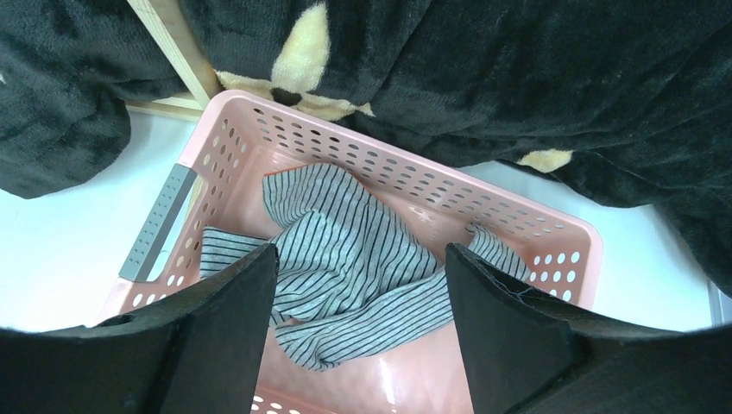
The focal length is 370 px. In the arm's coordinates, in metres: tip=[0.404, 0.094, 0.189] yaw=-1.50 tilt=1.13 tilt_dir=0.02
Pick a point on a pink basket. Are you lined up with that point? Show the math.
Pink basket: at (255, 138)
Going straight down, the gripper lands at: (345, 272)
Error right in the picture ≈ -0.077 m
Error up in the picture ≈ 0.117 m
Picture right, in the arm's axes = (cos(yaw), sin(yaw)) = (cos(-1.50), sin(-1.50)) = (0.071, -0.997)
Picture up, in the arm's axes = (-sin(yaw), cos(yaw)) = (0.997, 0.071)
Move = error right * picture right + error up * picture up = -0.077 * (0.071, -0.997) + 0.117 * (0.997, 0.071) = (0.111, 0.085) m
New position = tip + move = (0.404, 0.094) + (0.111, 0.085) = (0.515, 0.179) m
Distance to move = sqrt(0.111^2 + 0.085^2) = 0.140 m
Lined up (within 0.02 m)? 0.140 >= 0.02, so no
